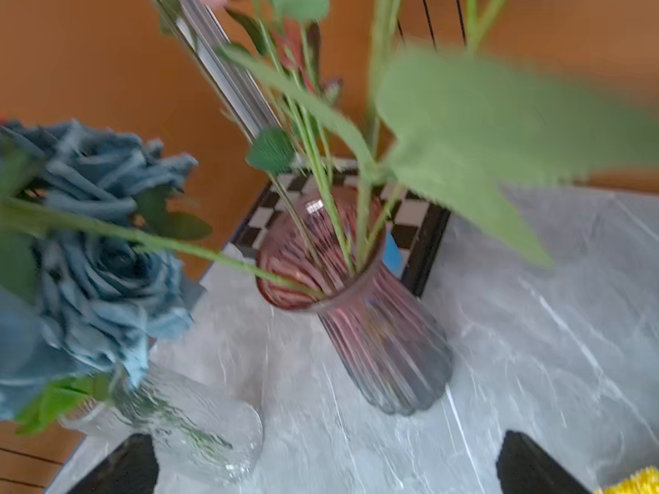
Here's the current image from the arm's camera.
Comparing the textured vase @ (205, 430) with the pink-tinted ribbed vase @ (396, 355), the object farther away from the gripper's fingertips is the textured vase.
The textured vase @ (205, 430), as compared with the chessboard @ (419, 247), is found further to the left in the image.
